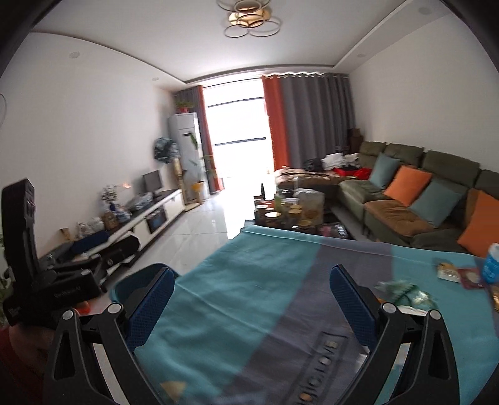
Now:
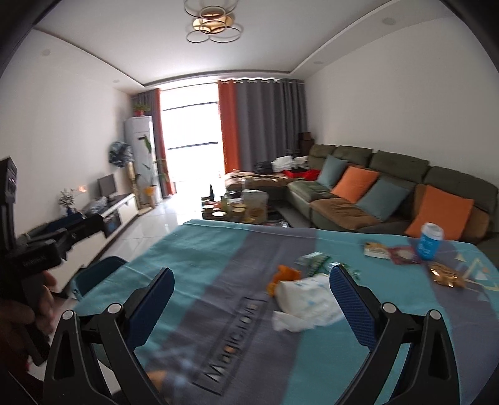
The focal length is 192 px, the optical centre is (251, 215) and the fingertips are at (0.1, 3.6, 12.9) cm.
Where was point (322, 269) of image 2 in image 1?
[406, 299]
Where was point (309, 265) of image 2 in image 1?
[391, 292]
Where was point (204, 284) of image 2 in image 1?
[275, 314]
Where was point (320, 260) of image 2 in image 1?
[404, 289]
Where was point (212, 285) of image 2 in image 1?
[284, 315]
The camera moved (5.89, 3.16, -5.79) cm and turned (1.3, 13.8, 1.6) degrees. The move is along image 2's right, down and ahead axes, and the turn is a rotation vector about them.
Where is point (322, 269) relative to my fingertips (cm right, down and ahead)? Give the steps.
In image 1: (406, 299)
Lens distortion: too large to triangulate
Depth ~ 30.3 cm
Right of the camera ~ 12.3 cm
Down from the camera ~ 9.3 cm
Offset = (right, down, depth) - fingertips = (12.3, 9.3, 30.3) - (0.1, 3.6, 12.9) = (12.2, 5.7, 17.4) cm
Would closing now pinch that exact spot? no
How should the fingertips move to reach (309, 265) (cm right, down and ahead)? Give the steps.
In image 1: (391, 292)
Lens distortion: too large to triangulate
Depth ~ 33.5 cm
Right of the camera ~ 10.8 cm
Down from the camera ~ 9.2 cm
Offset = (right, down, depth) - fingertips = (10.8, 9.2, 33.5) - (0.1, 3.6, 12.9) = (10.7, 5.6, 20.6) cm
Would closing now pinch that exact spot? no
